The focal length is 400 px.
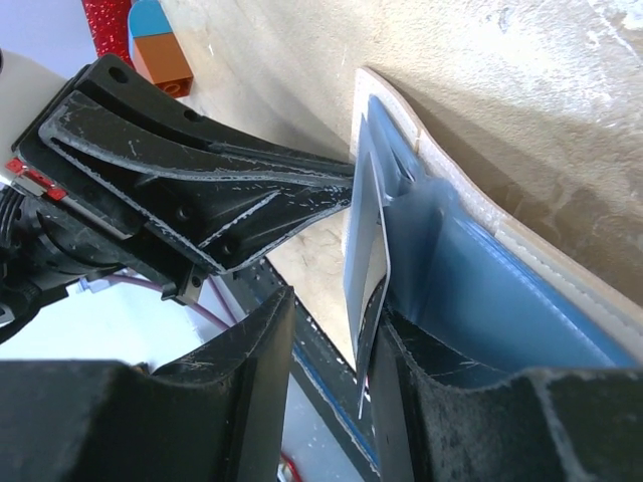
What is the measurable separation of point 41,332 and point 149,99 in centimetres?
286.7

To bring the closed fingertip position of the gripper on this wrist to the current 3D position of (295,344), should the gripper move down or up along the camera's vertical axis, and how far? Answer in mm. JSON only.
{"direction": "down", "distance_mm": 70}

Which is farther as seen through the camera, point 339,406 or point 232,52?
point 339,406

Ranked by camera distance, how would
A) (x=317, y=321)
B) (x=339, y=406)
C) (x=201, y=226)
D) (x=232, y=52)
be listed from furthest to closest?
(x=339, y=406)
(x=317, y=321)
(x=232, y=52)
(x=201, y=226)

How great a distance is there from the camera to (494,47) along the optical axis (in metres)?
0.113

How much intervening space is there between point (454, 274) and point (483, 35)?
0.245ft

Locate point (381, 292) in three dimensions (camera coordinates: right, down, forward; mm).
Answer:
(16, 14, 125)

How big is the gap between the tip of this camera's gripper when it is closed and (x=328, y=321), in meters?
0.144

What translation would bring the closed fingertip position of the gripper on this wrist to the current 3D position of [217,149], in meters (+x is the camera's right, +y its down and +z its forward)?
(-0.047, -0.060, 0.020)

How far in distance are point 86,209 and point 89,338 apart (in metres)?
2.733

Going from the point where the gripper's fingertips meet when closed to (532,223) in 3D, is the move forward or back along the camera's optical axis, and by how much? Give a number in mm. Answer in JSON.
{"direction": "back", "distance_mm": 24}

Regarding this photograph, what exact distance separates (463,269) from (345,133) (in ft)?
0.289

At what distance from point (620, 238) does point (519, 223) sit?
26mm

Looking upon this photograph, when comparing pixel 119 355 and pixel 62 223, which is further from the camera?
pixel 119 355

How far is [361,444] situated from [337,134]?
0.247 m

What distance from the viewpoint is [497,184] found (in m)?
0.130

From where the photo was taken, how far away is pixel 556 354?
0.114 m

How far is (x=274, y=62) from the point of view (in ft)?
0.688

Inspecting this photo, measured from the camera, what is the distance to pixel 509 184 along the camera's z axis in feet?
0.414

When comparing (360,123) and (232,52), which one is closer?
(360,123)

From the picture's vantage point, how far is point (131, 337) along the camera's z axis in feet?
8.117

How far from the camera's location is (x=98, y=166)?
0.149 metres

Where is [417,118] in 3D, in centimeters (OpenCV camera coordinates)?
(3.2, -4.6, 14.2)

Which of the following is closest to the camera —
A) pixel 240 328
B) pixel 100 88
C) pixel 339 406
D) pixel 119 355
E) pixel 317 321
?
pixel 240 328

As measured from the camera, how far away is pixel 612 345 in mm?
104

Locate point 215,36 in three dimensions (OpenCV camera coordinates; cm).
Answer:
(-7.4, -13.6, 25.3)

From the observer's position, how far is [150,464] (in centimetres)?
4.0
